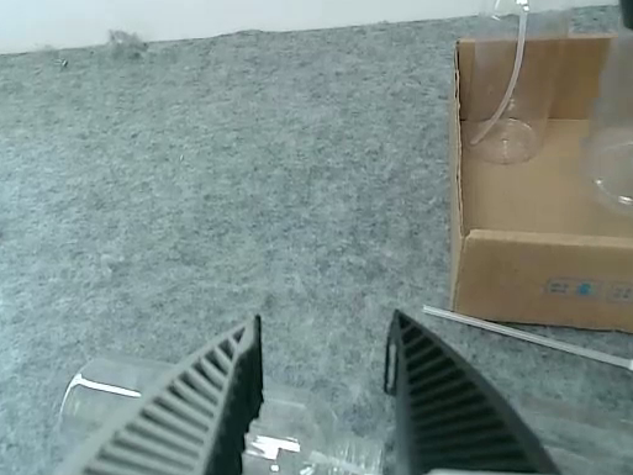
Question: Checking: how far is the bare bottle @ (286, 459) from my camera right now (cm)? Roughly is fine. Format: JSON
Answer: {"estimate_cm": 21}

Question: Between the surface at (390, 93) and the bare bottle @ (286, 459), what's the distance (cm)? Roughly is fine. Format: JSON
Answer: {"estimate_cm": 25}

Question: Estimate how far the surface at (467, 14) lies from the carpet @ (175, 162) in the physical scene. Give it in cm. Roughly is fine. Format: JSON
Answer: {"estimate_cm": 26}

